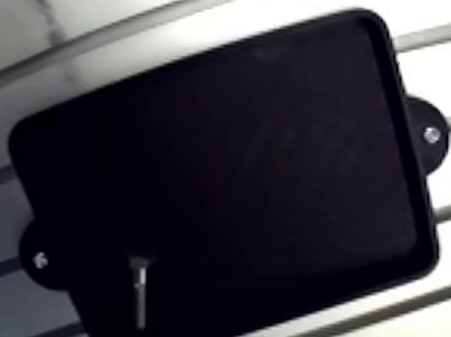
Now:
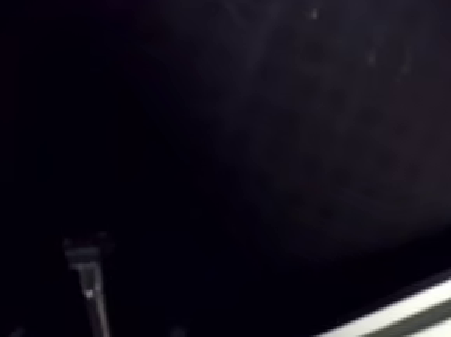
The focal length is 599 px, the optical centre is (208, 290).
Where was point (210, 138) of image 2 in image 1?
[221, 201]
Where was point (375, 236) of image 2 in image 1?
[313, 269]
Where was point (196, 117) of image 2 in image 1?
[214, 187]
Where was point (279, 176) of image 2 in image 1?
[258, 227]
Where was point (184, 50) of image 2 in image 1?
[212, 148]
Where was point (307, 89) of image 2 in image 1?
[280, 177]
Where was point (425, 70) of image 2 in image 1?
[353, 172]
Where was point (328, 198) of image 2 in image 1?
[287, 243]
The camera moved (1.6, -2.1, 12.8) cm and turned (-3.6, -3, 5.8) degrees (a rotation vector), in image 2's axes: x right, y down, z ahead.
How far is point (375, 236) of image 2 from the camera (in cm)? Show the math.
Match in image 1: (313, 269)
Lens distortion: too large to triangulate
Estimated depth ≈ 19.8 cm
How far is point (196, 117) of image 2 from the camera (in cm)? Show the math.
Match in image 1: (214, 187)
Lens distortion: too large to triangulate
Estimated depth ≈ 17.9 cm
